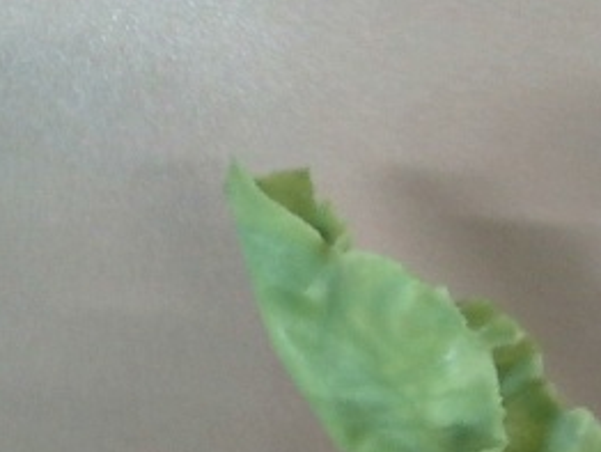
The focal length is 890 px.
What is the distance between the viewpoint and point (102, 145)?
238 mm

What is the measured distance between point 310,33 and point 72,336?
102 mm

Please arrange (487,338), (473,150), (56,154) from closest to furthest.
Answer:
(487,338) → (473,150) → (56,154)

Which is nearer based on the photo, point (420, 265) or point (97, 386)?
point (420, 265)

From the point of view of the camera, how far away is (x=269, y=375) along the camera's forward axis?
0.238 metres

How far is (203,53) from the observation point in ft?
0.750

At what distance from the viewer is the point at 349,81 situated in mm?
221

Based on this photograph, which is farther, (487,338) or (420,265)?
(420,265)

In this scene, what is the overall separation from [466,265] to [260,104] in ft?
0.210

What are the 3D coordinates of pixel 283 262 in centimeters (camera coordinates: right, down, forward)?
(-0.2, 0.6, 14.3)

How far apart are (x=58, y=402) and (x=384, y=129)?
0.383 ft

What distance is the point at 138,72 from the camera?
233mm

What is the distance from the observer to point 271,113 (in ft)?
0.745

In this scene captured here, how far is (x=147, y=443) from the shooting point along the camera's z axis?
25.0 centimetres

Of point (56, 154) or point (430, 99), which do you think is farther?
point (56, 154)

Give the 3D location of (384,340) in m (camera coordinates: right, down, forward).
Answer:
(0.013, 0.018, 0.138)

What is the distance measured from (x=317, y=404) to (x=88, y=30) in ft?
0.423

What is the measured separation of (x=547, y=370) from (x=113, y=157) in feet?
0.401

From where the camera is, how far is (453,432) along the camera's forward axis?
0.135 m

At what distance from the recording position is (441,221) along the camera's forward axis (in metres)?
0.222

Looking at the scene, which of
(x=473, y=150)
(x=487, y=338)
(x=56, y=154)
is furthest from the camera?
(x=56, y=154)

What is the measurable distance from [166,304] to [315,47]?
0.251ft

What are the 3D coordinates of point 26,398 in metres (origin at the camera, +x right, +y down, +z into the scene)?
(-0.074, 0.048, 0.255)
